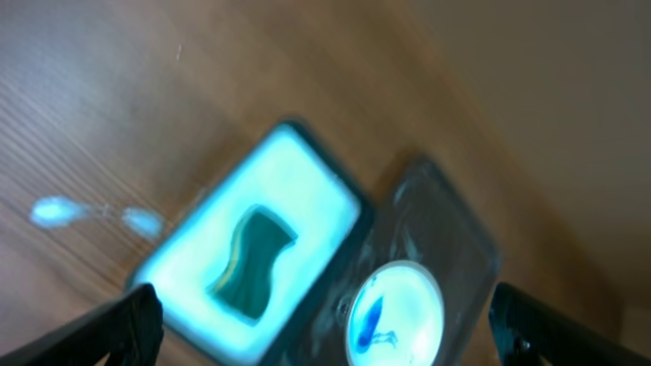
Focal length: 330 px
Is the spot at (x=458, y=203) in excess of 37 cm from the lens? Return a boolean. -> True
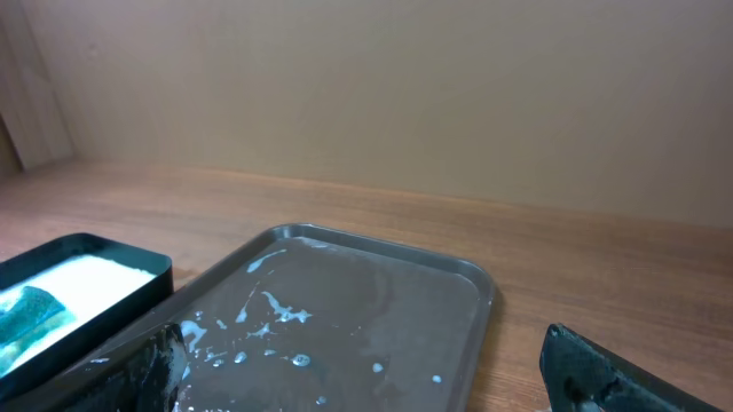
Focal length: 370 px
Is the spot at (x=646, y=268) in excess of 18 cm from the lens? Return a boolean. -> True
